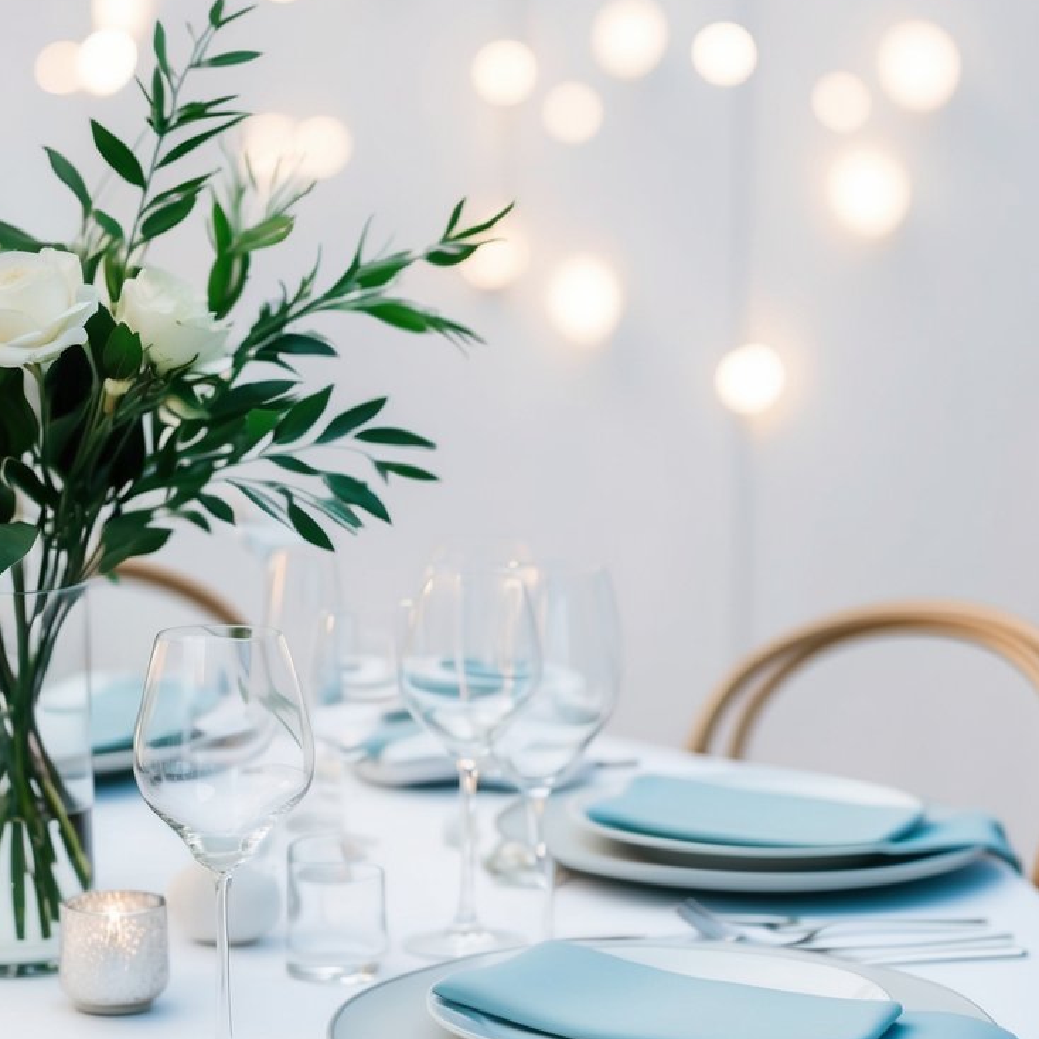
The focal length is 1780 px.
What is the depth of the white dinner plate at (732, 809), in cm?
128.1
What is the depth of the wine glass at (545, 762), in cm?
107.2
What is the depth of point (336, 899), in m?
1.048
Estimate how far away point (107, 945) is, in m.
0.948
